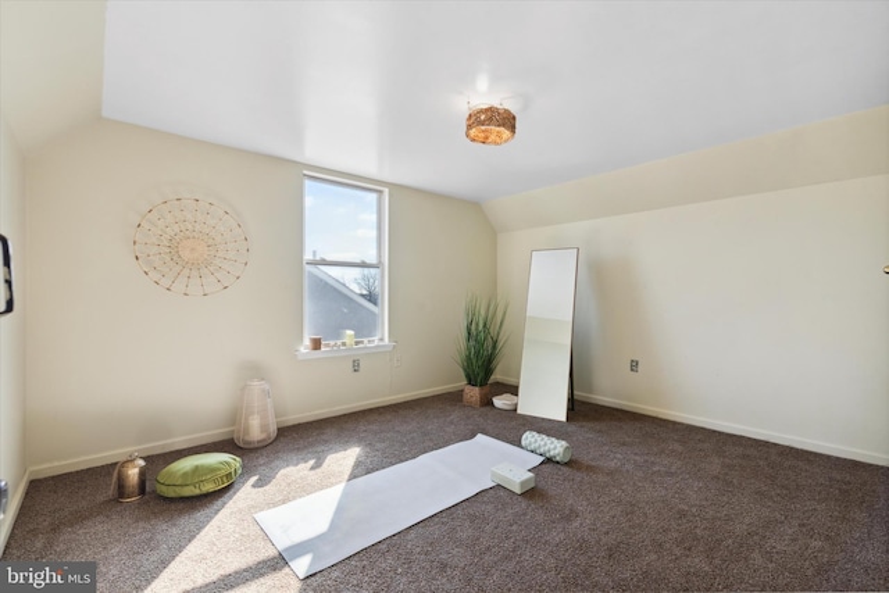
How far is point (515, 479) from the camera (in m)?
2.354
